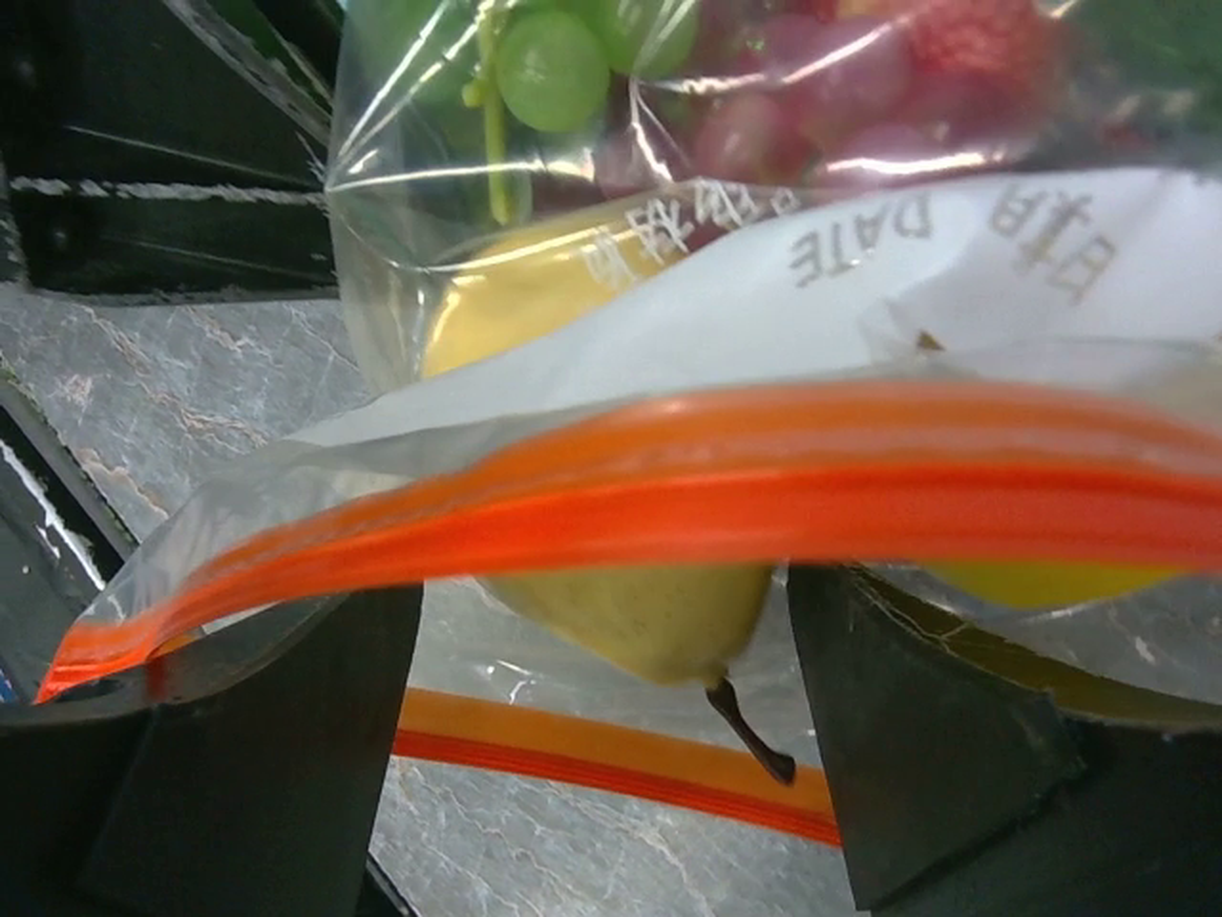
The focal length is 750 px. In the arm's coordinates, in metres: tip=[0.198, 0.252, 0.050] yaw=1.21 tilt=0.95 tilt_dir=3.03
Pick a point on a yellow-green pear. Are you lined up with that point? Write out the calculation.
Yellow-green pear: at (640, 612)
Where the gripper would land if it went straight down: (655, 531)
Gap right in the picture ≈ 0.013 m (measured parallel to the ground, though from here the point appears left of the landing spot)
Gap up in the picture ≈ -0.010 m
Picture right, in the arm's axes = (cos(yaw), sin(yaw)) = (cos(1.21), sin(1.21)) = (0.353, 0.936)
Picture up, in the arm's axes = (-sin(yaw), cos(yaw)) = (-0.936, 0.353)
Move = gap right * picture right + gap up * picture up = 0.013 * (0.353, 0.936) + (-0.010) * (-0.936, 0.353) = (0.014, 0.009) m
Target = tip + move = (0.198, 0.252) + (0.014, 0.009) = (0.212, 0.261) m
Distance to move = sqrt(0.014^2 + 0.009^2) = 0.017 m
Lined up (within 0.02 m)? 0.017 < 0.02, so yes
